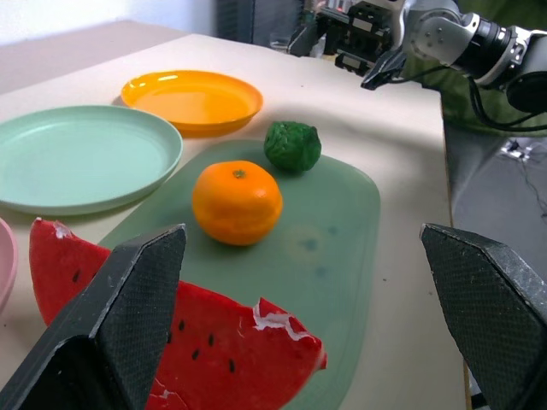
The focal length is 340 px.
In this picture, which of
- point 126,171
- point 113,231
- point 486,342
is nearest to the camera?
point 486,342

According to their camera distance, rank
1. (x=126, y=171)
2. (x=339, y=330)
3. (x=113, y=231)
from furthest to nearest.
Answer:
(x=126, y=171) → (x=113, y=231) → (x=339, y=330)

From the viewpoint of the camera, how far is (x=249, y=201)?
24.9cm

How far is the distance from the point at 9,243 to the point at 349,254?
261 mm

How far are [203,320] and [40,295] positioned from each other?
0.341 feet

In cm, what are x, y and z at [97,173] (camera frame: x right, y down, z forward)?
(-17.8, -3.4, 33.9)

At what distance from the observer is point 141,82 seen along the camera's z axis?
1.639 feet

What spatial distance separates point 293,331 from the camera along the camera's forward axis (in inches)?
5.08

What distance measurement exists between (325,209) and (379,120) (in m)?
0.251

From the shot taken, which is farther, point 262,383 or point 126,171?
point 126,171

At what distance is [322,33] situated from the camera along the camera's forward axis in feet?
1.232

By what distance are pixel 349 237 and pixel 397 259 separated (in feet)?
0.146

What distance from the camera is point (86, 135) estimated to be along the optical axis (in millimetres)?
388

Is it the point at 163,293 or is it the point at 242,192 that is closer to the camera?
the point at 163,293

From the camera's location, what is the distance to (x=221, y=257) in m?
0.266

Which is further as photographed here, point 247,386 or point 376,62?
point 376,62

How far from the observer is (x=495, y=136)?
80.3 cm

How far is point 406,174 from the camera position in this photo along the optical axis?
391mm

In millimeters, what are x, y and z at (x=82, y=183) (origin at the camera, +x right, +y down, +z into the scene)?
(-187, -23, 327)

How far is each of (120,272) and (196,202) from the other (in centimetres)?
19.5

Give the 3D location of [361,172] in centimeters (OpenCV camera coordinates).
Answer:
(10.0, -4.0, 38.5)

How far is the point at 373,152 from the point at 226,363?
34.4 centimetres

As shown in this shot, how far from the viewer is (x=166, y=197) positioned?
0.317 meters
